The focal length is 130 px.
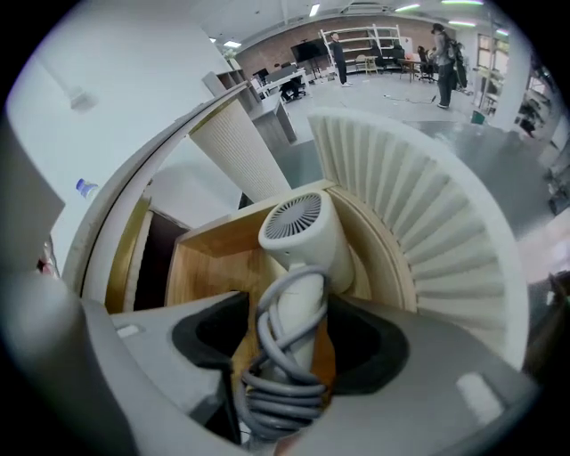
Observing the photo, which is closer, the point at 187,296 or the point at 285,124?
the point at 187,296

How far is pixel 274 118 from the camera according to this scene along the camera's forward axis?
3.745 feet

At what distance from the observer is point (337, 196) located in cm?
12.2

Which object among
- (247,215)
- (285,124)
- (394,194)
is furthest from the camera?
(285,124)

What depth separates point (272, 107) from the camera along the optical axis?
1.108 m

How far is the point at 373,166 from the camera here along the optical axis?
0.232ft

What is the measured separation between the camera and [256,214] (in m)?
0.163

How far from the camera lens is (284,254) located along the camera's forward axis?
3.65 inches

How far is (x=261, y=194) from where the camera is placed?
2.596 feet

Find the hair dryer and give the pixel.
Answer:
(303, 232)

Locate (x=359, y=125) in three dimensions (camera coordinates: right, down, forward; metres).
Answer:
(0.042, -0.059, 0.061)

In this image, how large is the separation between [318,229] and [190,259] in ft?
0.807

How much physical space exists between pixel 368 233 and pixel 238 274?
218 millimetres

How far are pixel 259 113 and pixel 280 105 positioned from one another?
481mm

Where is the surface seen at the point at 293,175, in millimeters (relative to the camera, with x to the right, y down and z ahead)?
(64, -483, 1210)

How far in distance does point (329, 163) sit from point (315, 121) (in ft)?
0.126

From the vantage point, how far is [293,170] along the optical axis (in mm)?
1245

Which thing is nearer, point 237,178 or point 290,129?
point 237,178
